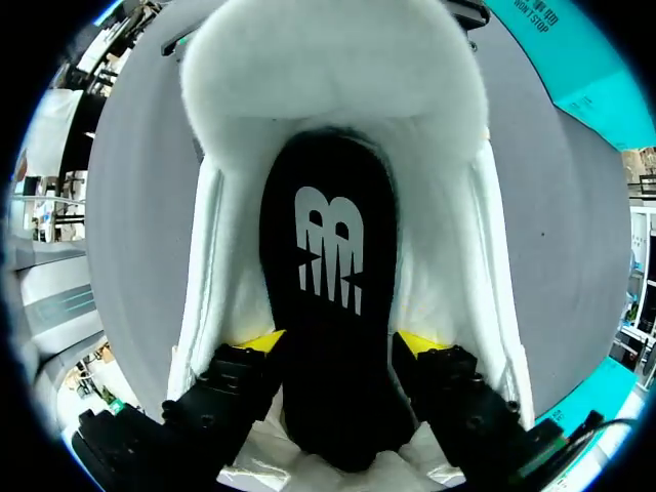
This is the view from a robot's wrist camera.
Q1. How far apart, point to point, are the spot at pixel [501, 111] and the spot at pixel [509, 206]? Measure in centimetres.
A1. About 8.1 cm

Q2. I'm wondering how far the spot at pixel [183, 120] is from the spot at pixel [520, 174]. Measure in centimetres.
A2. About 27.7 cm

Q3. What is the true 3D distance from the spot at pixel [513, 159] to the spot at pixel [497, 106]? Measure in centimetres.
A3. About 4.8 cm

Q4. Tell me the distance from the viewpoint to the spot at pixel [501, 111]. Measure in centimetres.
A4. About 10.8 cm

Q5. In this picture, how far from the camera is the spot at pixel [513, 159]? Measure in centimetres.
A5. About 11.3 cm

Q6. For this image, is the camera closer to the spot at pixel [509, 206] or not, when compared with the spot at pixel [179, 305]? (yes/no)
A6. Yes

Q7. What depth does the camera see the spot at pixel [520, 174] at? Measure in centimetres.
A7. About 11.4 cm

